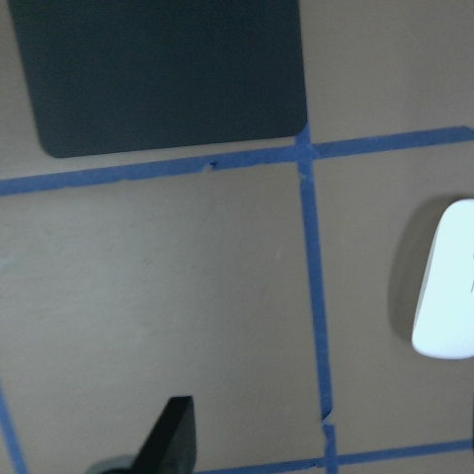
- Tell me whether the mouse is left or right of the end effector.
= right
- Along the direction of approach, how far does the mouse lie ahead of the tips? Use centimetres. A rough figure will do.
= 15
